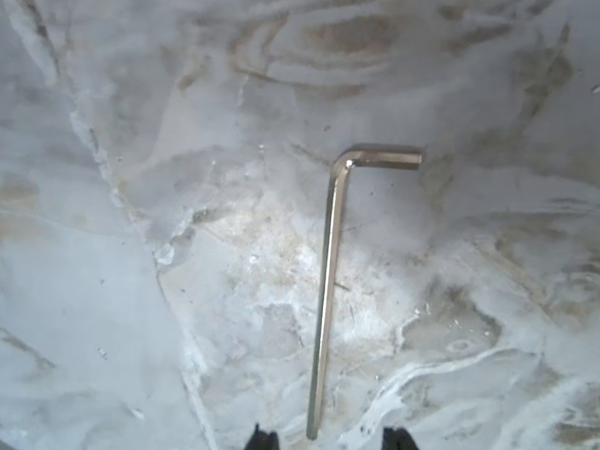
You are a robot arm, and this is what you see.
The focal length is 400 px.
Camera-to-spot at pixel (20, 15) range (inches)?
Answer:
roughly 5.2 inches
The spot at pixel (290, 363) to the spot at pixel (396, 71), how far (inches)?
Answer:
roughly 4.3 inches
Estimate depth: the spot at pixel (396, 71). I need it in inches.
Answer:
roughly 4.6 inches
